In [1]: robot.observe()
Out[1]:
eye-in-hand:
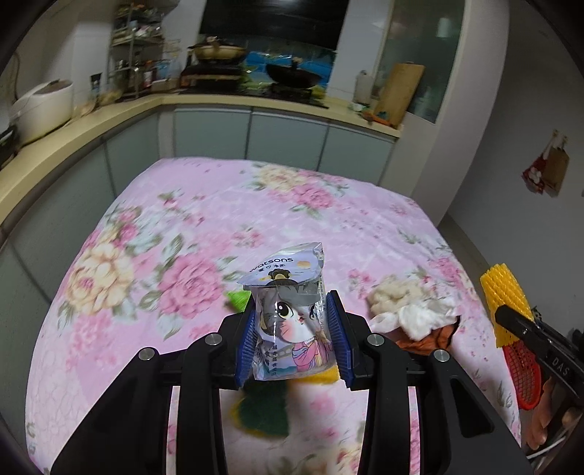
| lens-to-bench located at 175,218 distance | 30 centimeters |
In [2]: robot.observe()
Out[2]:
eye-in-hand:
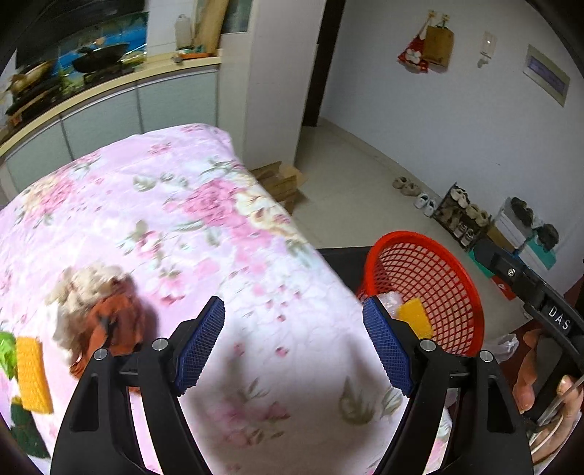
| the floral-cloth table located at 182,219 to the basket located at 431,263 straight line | 36 centimeters |
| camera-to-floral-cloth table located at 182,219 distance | 22 centimeters |
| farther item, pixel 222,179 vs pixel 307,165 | pixel 307,165 |
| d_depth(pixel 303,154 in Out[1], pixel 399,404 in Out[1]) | 100 centimeters |
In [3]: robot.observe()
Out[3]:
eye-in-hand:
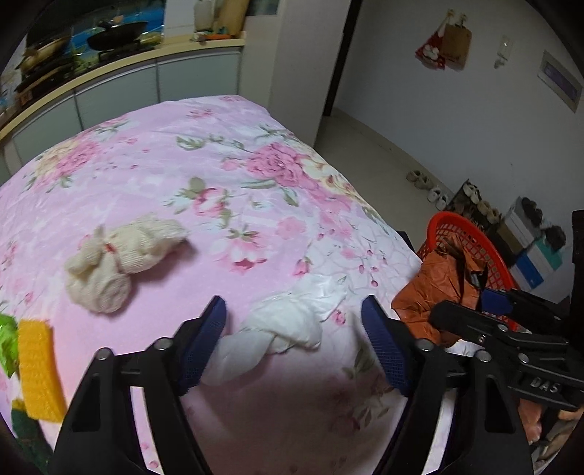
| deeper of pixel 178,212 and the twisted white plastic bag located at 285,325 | pixel 178,212 |
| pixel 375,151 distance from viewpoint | 177 centimeters |
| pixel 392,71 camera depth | 138 centimeters |
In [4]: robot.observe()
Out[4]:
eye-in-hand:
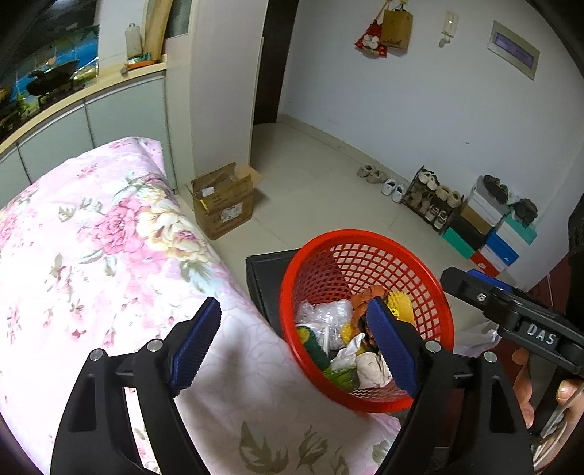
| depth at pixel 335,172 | 164 centimeters |
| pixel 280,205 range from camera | 129 centimeters |
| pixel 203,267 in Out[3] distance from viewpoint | 15 centimeters |
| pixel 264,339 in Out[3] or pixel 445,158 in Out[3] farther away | pixel 445,158 in Out[3] |
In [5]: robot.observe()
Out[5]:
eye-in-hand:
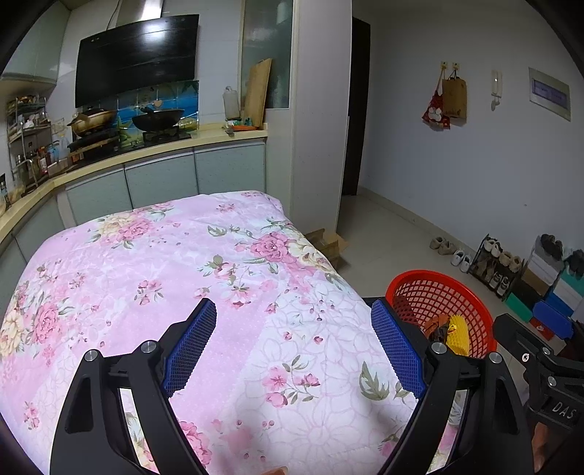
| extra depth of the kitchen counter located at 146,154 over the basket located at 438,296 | 50 centimeters |
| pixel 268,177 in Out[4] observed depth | 145 centimeters |
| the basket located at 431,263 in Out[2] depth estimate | 31 centimeters |
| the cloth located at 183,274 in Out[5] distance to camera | 29 centimeters |
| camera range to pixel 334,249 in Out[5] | 116 centimeters |
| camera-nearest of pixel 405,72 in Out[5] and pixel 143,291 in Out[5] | pixel 143,291 in Out[5] |
